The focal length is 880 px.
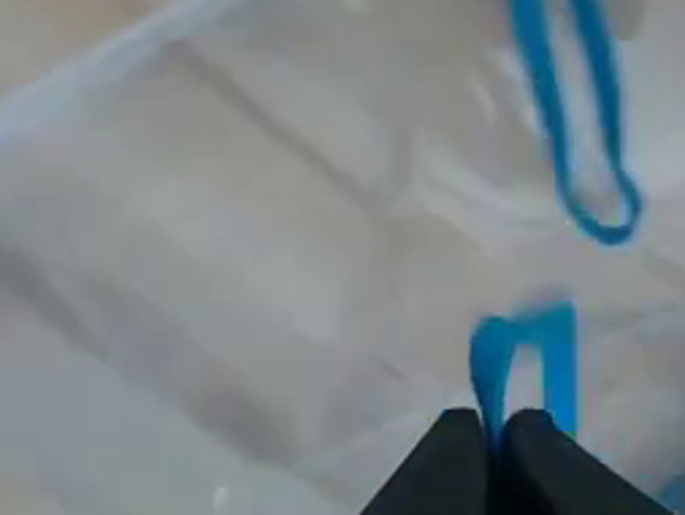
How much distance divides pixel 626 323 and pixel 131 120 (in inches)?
5.20

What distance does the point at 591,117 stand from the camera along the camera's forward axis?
19.8cm

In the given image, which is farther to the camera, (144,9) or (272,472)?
(272,472)

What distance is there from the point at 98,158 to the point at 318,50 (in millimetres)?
59

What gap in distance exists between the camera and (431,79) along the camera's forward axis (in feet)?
0.650

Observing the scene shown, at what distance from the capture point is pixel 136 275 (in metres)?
0.230

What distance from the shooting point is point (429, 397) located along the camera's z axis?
241 mm

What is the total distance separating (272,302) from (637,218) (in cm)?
9.5

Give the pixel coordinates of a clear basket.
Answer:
[236, 231]

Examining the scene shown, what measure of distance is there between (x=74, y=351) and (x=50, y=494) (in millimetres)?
57

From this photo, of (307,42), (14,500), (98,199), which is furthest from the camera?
(14,500)

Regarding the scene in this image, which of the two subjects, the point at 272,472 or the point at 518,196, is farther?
the point at 272,472

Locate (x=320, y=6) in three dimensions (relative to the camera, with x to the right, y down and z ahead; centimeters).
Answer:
(-0.4, -5.3, 19.3)

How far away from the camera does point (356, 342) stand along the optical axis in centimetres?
23.4

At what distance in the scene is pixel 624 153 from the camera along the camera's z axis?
20.2cm

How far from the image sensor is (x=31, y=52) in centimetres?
20.7

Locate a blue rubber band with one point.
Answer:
[526,367]

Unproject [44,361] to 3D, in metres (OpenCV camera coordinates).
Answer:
(-0.081, 0.029, 0.249)

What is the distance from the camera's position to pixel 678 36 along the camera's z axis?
0.188 m
